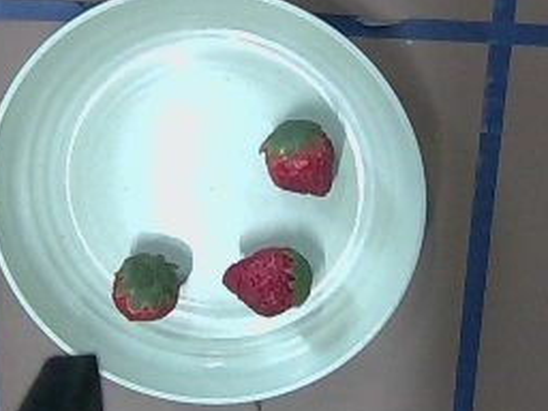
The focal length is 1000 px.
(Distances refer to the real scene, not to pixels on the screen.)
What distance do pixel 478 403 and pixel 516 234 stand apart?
0.091 m

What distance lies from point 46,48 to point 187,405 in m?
0.195

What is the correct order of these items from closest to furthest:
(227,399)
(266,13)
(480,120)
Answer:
(266,13), (480,120), (227,399)

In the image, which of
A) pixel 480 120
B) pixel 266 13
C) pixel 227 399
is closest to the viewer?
pixel 266 13

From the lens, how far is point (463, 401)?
0.495 metres

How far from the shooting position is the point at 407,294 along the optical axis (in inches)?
18.86

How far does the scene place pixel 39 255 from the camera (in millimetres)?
473

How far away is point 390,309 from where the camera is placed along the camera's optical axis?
454 mm

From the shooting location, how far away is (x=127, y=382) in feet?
1.563

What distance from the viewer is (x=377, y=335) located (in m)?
0.488

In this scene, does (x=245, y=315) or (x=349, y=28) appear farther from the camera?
(x=245, y=315)

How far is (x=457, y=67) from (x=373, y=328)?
0.124 meters

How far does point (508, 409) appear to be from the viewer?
1.622 feet

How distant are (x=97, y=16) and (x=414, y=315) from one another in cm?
20.3

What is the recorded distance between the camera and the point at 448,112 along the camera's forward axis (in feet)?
1.461

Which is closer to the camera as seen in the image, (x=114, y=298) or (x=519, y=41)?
(x=519, y=41)

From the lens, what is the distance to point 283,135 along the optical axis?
431 millimetres

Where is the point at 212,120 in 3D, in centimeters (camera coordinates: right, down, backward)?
(-2.7, -3.8, -45.2)

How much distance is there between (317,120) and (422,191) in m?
0.056

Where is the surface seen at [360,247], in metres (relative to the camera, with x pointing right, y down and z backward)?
(0.040, 0.019, -0.462)

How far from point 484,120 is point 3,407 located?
0.920 ft

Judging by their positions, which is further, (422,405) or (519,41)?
(422,405)

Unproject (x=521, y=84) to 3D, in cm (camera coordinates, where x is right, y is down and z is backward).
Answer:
(11.0, -5.4, -43.7)
